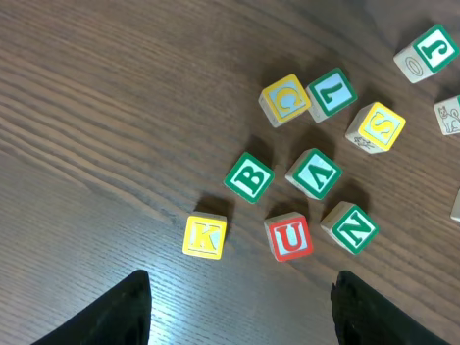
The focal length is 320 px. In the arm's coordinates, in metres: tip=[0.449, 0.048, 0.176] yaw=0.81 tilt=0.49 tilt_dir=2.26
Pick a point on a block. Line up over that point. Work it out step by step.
Block: at (432, 52)
Going straight down, the gripper lands at: (225, 225)
Error right in the image: about 0.163 m
Error up in the image: about 0.140 m
Image right, in the arm's axes = (cos(yaw), sin(yaw)) = (cos(0.81), sin(0.81)) = (0.689, 0.724)
Image up, in the arm's axes = (-sin(yaw), cos(yaw)) = (-0.724, 0.689)
Move = error right * image right + error up * image up = 0.163 * (0.689, 0.724) + 0.140 * (-0.724, 0.689) = (0.011, 0.214) m
Target = tip + move = (0.449, 0.048) + (0.011, 0.214) = (0.460, 0.262) m
Length of the move = sqrt(0.011^2 + 0.214^2) = 0.214 m
Lined up already (within 0.02 m)? 0.214 >= 0.02, so no
